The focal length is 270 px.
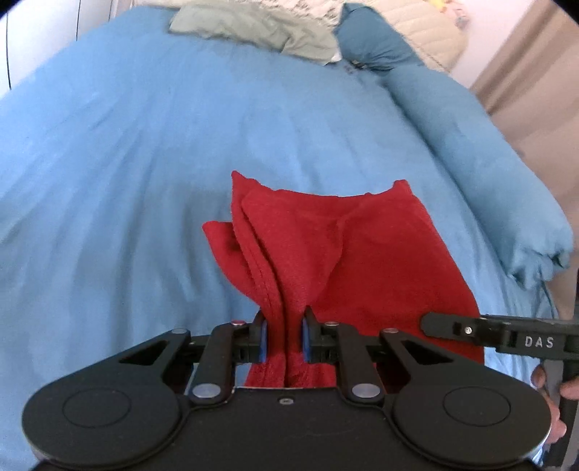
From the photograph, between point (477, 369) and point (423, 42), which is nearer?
point (477, 369)

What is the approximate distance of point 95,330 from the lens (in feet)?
0.628

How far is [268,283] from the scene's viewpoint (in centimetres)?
14.5

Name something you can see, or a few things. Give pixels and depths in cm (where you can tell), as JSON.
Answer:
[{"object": "rolled blue duvet", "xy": [488, 163], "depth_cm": 52.7}, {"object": "blue bedspread", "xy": [144, 163], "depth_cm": 30.5}, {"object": "teal pillow", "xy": [380, 39], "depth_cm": 91.1}, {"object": "small red garment", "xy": [347, 253]}, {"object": "grey-green cloth", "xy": [253, 28], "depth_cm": 68.5}]

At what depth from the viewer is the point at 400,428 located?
47 millimetres

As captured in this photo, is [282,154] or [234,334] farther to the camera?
[282,154]

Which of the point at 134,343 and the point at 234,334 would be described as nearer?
the point at 234,334

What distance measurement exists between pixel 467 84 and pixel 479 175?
3.501 feet

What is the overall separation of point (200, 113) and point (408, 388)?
47.8 cm

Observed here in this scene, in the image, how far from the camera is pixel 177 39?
1.891 ft

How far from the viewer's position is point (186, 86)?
0.438m

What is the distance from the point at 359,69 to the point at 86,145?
1120 mm

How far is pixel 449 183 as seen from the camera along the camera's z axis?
0.608 meters

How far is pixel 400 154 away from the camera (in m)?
0.591

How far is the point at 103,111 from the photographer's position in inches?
12.70

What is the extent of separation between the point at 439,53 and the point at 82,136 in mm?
1731

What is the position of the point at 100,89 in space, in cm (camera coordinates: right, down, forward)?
(-36.1, -31.8, 34.6)

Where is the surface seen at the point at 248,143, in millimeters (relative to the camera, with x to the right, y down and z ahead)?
(-64, -178, 399)
